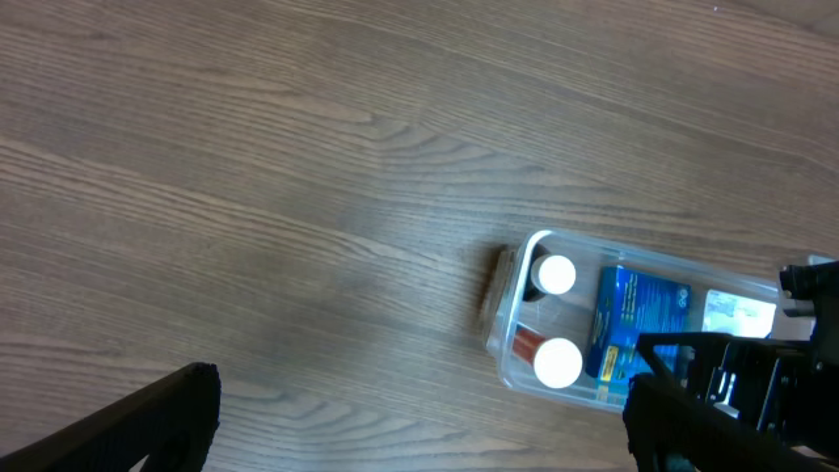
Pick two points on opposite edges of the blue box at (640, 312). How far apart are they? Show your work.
Real size ≈ 10.7 cm
Edge pixels: (627, 382), (648, 274)
Apparent size = √((648 − 627)² + (382 − 274)²) = 110 px
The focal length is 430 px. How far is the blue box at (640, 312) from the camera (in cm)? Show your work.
Distance = focal length × real size / apparent size = 430 × 10.7 / 110 = 41.8 cm
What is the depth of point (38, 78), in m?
0.39
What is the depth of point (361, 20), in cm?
42.9
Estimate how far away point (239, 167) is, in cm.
40.5
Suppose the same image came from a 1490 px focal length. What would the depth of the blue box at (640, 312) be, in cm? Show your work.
Distance = focal length × real size / apparent size = 1490 × 10.7 / 110 = 144.9 cm
